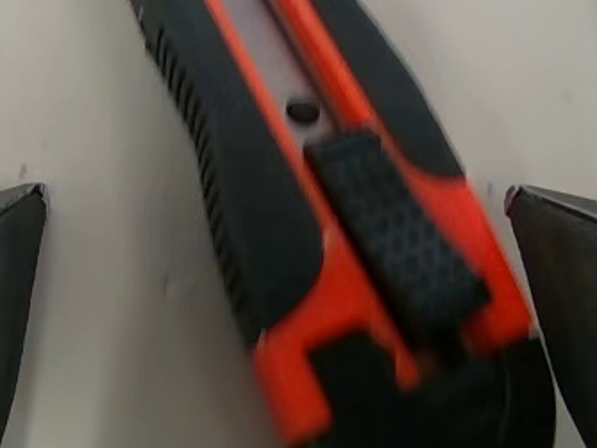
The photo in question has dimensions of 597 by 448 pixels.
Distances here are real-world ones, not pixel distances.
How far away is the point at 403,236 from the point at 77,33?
0.062 m

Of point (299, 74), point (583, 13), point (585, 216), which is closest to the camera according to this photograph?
point (585, 216)

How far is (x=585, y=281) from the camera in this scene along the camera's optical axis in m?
0.085

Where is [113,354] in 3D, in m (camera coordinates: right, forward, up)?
(-0.025, 0.095, -0.018)

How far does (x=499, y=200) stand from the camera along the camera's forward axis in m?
0.118

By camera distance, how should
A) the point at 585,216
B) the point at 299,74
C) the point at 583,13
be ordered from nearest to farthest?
the point at 585,216 → the point at 299,74 → the point at 583,13

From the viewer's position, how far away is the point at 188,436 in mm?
94

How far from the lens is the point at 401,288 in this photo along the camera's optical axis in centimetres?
9.0

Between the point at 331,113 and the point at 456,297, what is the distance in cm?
3.2

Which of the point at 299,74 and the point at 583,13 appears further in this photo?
the point at 583,13

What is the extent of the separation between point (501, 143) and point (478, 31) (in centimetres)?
2.2

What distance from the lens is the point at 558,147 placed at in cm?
12.3

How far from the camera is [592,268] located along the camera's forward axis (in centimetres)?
8.4

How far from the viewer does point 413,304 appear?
0.089m

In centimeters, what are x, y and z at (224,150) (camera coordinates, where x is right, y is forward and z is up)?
(-1.0, 9.2, 1.0)

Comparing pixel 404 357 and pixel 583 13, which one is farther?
pixel 583 13

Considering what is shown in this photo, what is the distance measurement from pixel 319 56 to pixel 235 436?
0.055 m

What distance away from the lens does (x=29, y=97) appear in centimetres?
10.4

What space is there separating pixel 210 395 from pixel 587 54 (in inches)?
3.60

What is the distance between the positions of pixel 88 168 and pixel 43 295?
0.020 meters

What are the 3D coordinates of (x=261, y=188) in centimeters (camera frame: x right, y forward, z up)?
(-0.5, 9.1, 0.5)

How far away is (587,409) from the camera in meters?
0.085
